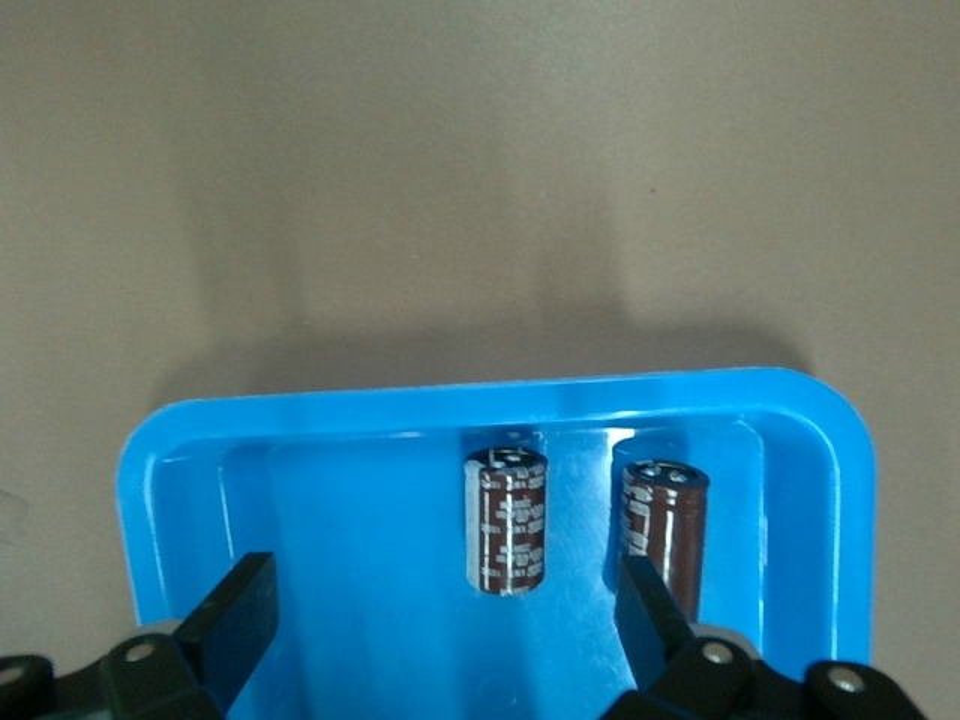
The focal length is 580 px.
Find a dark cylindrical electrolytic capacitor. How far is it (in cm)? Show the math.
Pixel: (504, 476)
Opposite edges: (506, 449), (506, 594)
Apparent span = 594 - 449 = 145 px
Physical span ~ 5.1 cm
Depth = focal length * physical span / apparent span = 580 * 5.1 / 145 = 20.4 cm
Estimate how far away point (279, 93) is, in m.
0.214
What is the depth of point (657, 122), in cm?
20.4
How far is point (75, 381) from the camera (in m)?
0.240
